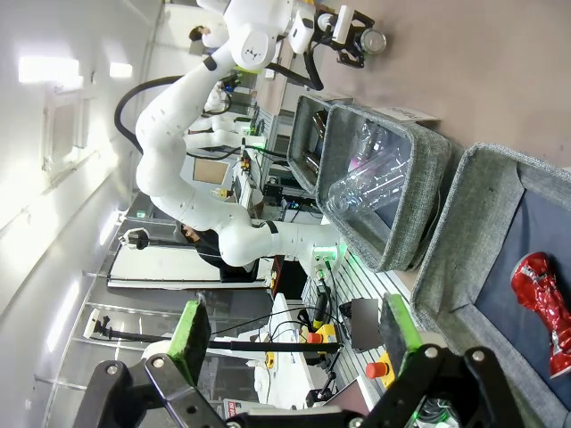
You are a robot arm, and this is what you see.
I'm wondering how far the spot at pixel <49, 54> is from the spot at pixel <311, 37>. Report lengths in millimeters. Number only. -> 2569
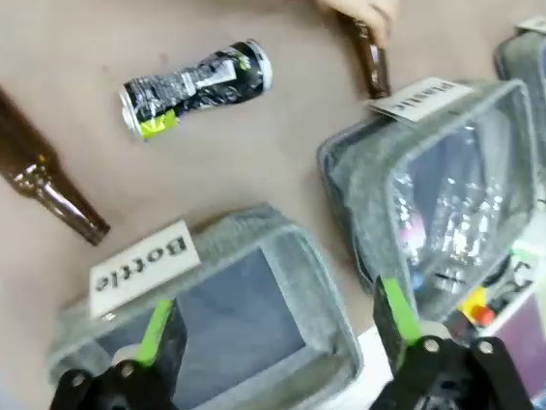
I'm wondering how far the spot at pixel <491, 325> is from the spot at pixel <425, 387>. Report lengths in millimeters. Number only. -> 860
